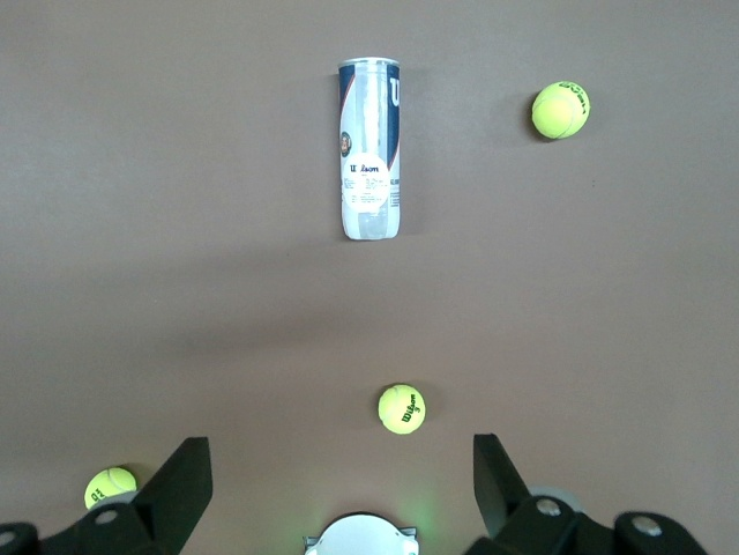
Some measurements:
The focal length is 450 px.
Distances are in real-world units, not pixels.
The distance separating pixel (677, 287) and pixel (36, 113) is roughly 0.92 m.
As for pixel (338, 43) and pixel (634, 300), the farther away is pixel (634, 300).
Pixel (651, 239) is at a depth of 0.63 m.
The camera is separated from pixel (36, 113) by 0.58 m.
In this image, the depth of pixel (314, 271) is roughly 0.64 m.
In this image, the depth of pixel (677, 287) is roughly 0.65 m.
